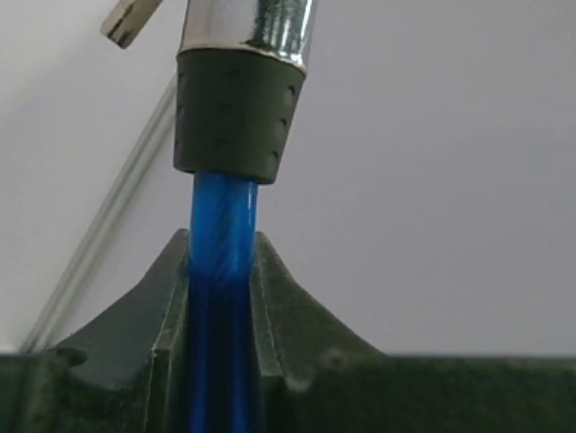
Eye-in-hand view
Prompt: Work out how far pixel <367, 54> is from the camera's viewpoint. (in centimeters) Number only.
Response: 81.4

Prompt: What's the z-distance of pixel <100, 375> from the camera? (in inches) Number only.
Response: 2.6

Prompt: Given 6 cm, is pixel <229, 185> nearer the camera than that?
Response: No.

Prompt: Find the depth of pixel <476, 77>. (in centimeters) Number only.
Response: 76.0

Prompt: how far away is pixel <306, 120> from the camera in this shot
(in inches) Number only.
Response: 33.0

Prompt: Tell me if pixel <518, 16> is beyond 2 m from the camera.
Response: No.

